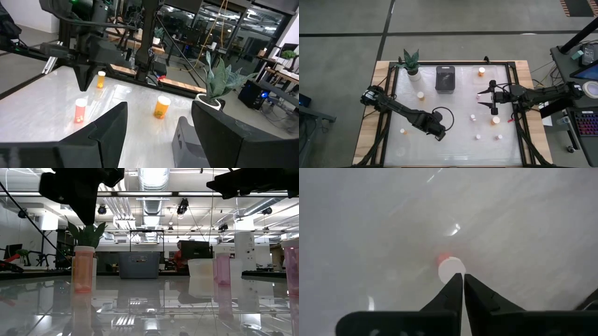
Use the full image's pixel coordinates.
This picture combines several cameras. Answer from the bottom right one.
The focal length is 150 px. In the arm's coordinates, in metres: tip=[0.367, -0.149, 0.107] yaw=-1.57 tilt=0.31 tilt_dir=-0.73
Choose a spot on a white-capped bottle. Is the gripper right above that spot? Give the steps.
White-capped bottle: pixel (451, 269)
Spot straight below the gripper: (451, 267)
Gap right in the image ~ 0.000 m
Gap up in the image ~ -0.002 m
Image right, in the arm's axes = (cos(yaw), sin(yaw)) = (cos(-1.57), sin(-1.57)) = (0.001, -1.000)
Image up, in the arm's axes = (-sin(yaw), cos(yaw)) = (1.000, 0.001)
Move = gap right * image right + gap up * image up = 0.000 * (0.001, -1.000) + (-0.002) * (1.000, 0.001) = (-0.002, 0.000) m
New position = tip + move = (0.367, -0.149) + (-0.002, 0.000) = (0.365, -0.149) m
Length of the move = sqrt((-0.002)**2 + 0.000**2) = 0.002 m
Lined up (within 0.02 m)? 0.002 < 0.02, so yes
